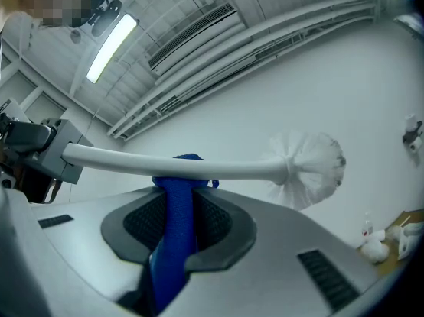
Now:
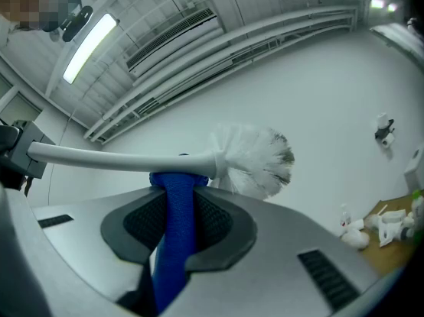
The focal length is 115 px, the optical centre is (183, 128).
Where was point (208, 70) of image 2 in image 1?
[231, 67]
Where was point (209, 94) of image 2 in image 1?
[232, 91]
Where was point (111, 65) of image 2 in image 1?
[133, 64]
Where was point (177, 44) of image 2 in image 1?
[199, 41]
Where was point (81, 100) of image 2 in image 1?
[104, 99]
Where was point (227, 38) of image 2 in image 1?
[249, 33]
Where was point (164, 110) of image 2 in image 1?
[187, 108]
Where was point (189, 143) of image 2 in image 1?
[213, 143]
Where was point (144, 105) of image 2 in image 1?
[166, 103]
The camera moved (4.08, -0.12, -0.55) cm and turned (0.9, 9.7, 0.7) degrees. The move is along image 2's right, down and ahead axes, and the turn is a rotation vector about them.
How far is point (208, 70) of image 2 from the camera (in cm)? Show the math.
Match in image 1: (231, 67)
Lens distortion: too large to triangulate
Estimated depth ~ 145.3 cm
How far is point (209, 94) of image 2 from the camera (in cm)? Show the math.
Match in image 1: (232, 91)
Lens distortion: small
Without the rotation = (232, 91) rotated by (-0.9, -9.7, -0.7) degrees = (210, 94)
Disparity in x = 210 - 209 = 1 px, too small to triangulate
Estimated depth ~ 146.4 cm
